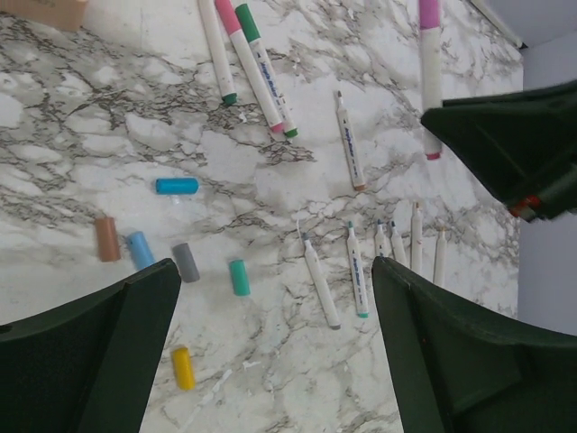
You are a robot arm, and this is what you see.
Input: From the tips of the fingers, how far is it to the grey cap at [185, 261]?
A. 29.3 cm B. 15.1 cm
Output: B. 15.1 cm
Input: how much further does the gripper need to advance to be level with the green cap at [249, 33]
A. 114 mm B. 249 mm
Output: B. 249 mm
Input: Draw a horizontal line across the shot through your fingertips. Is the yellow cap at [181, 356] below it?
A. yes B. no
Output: A. yes
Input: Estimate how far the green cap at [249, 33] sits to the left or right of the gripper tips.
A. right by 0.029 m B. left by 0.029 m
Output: B. left by 0.029 m
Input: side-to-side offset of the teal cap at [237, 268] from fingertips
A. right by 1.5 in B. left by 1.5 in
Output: B. left by 1.5 in
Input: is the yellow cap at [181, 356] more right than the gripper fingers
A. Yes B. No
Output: B. No
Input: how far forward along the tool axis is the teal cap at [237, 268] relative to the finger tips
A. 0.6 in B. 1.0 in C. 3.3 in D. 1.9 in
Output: C. 3.3 in
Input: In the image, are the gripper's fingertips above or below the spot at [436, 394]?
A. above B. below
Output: A. above
